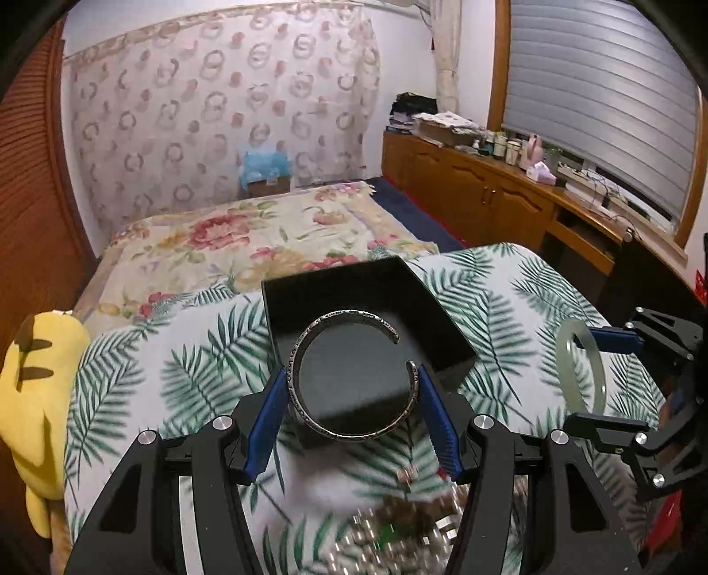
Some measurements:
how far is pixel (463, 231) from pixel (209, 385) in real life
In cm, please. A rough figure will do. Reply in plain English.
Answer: Estimated: 164 centimetres.
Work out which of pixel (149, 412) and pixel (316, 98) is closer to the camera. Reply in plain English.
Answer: Pixel (149, 412) sits closer.
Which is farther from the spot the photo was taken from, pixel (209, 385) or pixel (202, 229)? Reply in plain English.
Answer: Probably pixel (202, 229).
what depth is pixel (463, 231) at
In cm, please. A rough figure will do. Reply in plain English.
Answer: I'd estimate 155 centimetres.
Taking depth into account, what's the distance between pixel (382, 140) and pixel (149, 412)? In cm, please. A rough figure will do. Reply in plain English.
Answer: approx 234 centimetres
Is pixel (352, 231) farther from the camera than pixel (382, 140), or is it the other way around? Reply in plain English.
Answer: That's pixel (382, 140).
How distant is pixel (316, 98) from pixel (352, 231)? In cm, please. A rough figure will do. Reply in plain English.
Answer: 135 centimetres or so.
